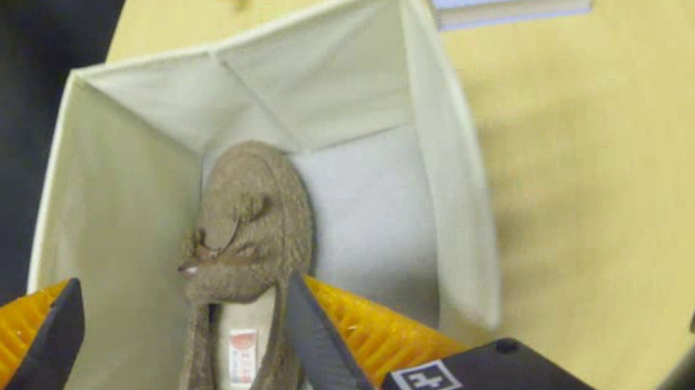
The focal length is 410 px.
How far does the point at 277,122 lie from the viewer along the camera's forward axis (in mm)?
265

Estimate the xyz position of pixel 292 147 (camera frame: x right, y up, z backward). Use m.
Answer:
(-0.041, 0.041, -0.305)

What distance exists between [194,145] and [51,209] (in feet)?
0.471

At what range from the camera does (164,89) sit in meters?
0.208

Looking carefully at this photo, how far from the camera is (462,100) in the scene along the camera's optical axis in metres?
0.137

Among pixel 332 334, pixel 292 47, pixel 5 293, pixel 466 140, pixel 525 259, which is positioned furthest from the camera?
pixel 5 293

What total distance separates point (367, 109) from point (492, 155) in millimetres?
108

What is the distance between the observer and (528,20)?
316 millimetres

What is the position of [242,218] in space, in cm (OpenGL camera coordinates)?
(-6.6, -1.8, -25.7)

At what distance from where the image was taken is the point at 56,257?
6.58 inches

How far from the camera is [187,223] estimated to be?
0.958ft

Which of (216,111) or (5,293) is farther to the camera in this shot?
(5,293)

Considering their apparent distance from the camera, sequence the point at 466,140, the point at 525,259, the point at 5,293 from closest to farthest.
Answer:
the point at 466,140 < the point at 525,259 < the point at 5,293

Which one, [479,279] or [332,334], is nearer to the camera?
[332,334]

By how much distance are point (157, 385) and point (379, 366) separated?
219mm

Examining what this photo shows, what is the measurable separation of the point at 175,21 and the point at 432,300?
0.430m

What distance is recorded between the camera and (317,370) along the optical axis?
0.119m

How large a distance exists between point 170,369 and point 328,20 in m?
0.278

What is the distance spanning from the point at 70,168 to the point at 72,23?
47.4cm

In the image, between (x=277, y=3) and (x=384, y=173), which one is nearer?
(x=384, y=173)

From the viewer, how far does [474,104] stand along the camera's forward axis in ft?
1.018

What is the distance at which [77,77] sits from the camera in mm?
187

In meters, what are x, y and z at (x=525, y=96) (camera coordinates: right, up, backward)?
(0.151, 0.079, -0.302)
